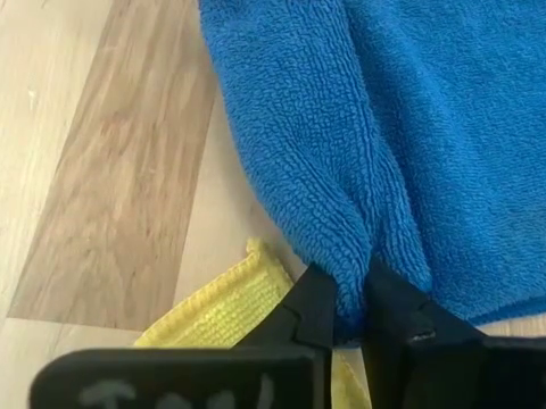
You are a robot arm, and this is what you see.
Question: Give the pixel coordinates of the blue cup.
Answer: No blue cup in this image

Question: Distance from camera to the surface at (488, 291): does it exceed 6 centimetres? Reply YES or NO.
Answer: YES

